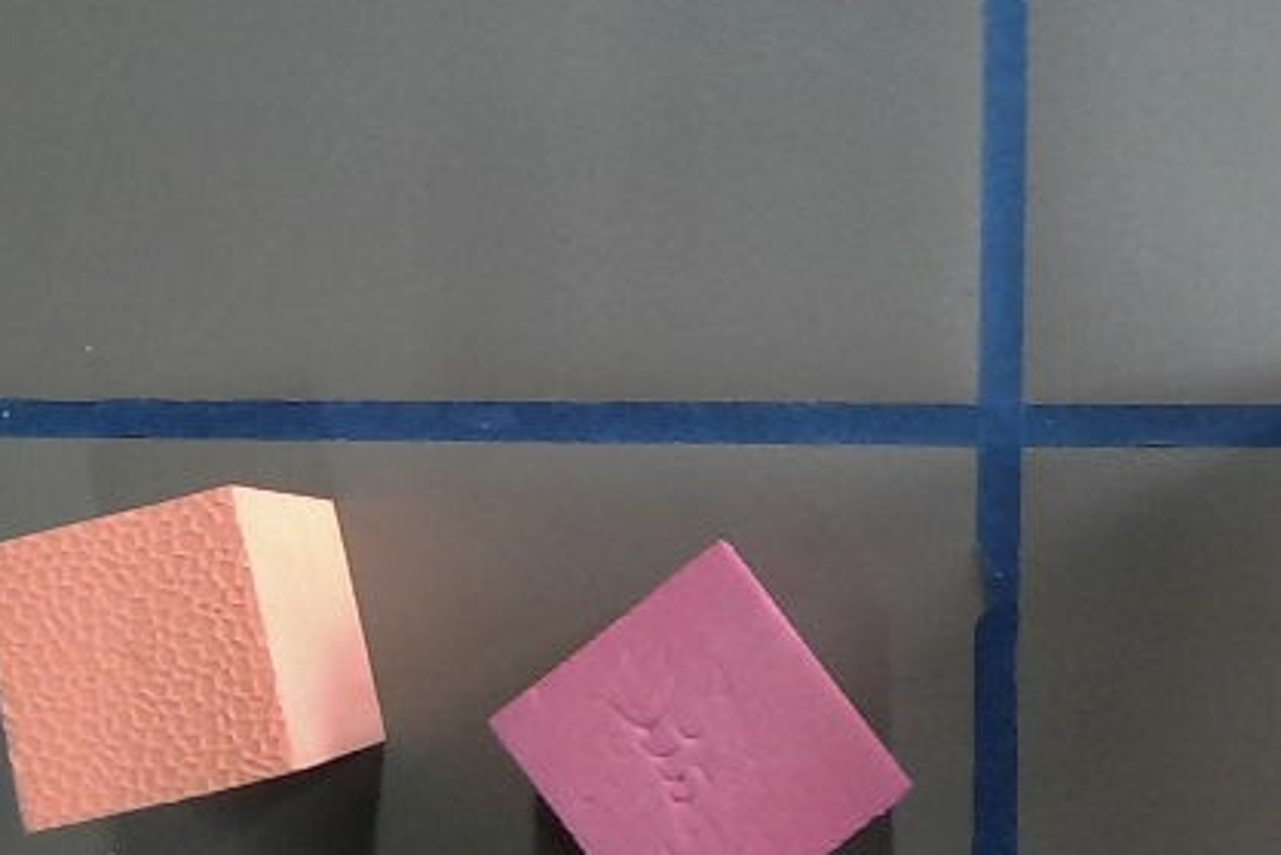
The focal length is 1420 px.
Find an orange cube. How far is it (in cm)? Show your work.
Position in the image: (173, 642)
Edges: (144, 508), (207, 792)
Size in the image = √((207 − 144)² + (792 − 508)²) = 291 px
Actual size ≈ 5.9 cm
Depth = focal length × actual size / size in the image = 1420 × 5.9 / 291 = 28.8 cm
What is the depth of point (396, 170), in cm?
34.8
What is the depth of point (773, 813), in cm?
27.6
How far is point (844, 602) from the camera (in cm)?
33.3
